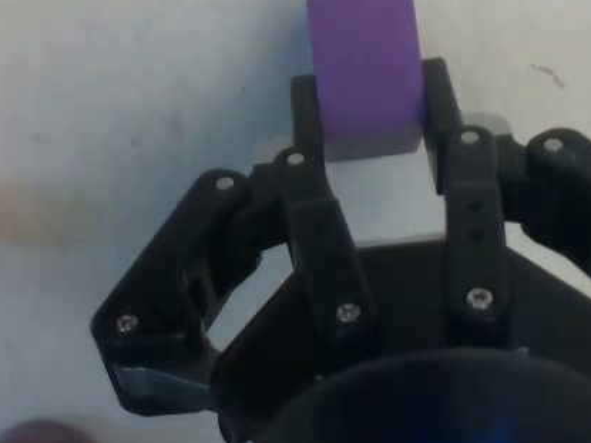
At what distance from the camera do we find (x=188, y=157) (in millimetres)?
324

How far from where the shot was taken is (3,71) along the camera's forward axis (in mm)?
297

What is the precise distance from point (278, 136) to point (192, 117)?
0.033 m

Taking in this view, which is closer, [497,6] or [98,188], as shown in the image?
[497,6]

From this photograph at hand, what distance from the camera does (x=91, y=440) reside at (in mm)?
409

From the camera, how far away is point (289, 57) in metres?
0.305

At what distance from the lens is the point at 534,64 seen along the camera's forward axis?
1.038ft

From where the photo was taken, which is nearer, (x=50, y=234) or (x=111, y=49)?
(x=111, y=49)

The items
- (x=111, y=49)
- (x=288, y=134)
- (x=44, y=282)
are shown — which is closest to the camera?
(x=111, y=49)

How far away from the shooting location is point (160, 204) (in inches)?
13.18

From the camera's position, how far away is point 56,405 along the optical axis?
0.393 metres

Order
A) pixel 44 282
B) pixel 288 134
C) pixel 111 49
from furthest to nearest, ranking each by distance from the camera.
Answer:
pixel 44 282
pixel 288 134
pixel 111 49

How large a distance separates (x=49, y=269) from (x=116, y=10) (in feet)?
0.378

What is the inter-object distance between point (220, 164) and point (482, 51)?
0.336ft

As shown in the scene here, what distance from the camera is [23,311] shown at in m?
0.359

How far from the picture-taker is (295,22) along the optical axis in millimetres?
298

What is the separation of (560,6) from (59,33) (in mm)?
171

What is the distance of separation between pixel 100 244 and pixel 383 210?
11.4 cm

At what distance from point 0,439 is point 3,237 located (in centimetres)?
11.8

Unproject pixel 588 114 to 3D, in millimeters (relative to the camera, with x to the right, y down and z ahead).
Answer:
(108, -39, 330)

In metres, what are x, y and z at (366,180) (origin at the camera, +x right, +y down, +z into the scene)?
(0.028, -0.016, 0.338)

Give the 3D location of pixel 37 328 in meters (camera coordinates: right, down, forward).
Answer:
(-0.110, 0.046, 0.366)

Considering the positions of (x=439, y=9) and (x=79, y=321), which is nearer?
(x=439, y=9)
